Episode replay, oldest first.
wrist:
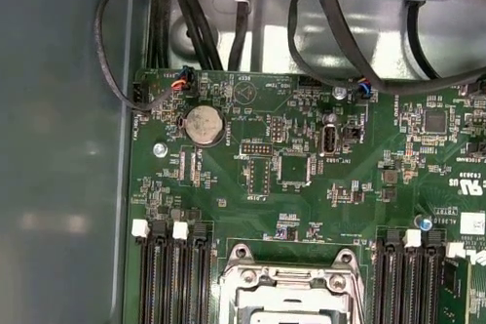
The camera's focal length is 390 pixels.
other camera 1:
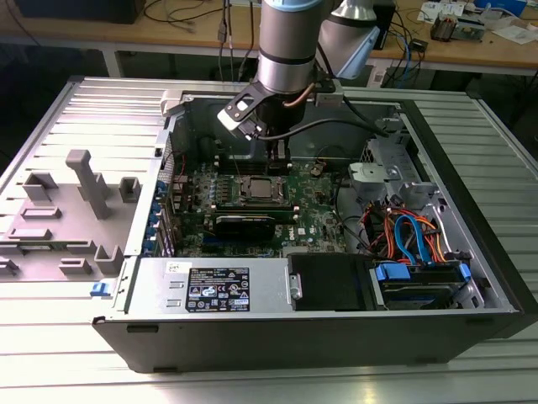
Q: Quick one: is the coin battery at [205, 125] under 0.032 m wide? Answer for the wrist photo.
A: Yes.
